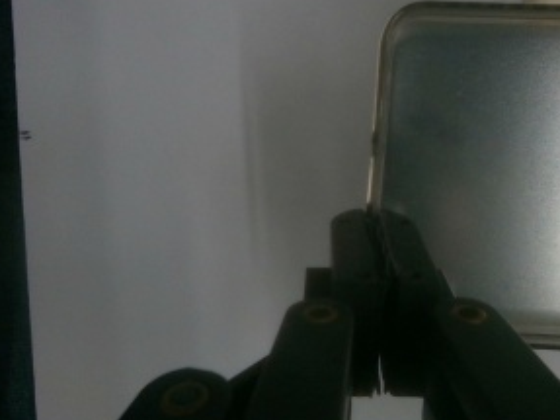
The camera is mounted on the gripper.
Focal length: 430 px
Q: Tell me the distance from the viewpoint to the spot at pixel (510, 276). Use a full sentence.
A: The distance from the camera to the spot at pixel (510, 276) is 4.2 inches.
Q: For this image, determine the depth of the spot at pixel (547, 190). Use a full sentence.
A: The camera sees the spot at pixel (547, 190) at a depth of 3.9 inches.
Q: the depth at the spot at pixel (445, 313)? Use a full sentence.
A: Seen from the camera, the spot at pixel (445, 313) lies at a depth of 2.6 inches.
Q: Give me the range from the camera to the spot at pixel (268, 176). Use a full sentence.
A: From the viewpoint of this photo, the spot at pixel (268, 176) is 6.2 inches away.
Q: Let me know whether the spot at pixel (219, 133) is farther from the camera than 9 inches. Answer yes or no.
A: No.
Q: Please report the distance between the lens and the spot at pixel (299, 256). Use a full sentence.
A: The camera is separated from the spot at pixel (299, 256) by 6.3 inches.
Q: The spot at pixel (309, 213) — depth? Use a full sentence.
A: The spot at pixel (309, 213) has a depth from the camera of 6.3 inches.
